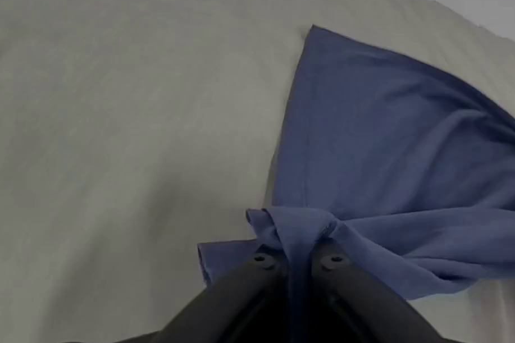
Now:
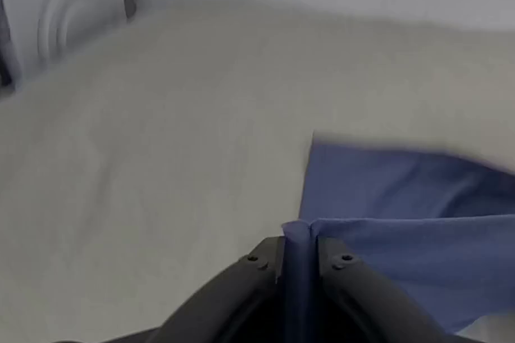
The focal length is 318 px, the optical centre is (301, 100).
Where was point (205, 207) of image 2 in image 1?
[118, 155]
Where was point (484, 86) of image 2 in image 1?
[501, 88]
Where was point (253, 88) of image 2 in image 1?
out of view
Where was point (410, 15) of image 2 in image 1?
out of view
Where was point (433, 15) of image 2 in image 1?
out of view
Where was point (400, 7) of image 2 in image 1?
out of view
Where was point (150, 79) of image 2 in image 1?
out of view
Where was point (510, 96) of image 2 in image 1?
out of view
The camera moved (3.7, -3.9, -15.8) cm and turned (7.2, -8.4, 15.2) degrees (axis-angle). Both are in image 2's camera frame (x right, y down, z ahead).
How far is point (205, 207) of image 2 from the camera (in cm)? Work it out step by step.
Match in image 1: (118, 155)
Lens distortion: too large to triangulate
Depth: about 34.2 cm
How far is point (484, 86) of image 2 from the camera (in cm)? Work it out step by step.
Match in image 1: (501, 88)
Lens distortion: too large to triangulate
Depth: about 63.7 cm
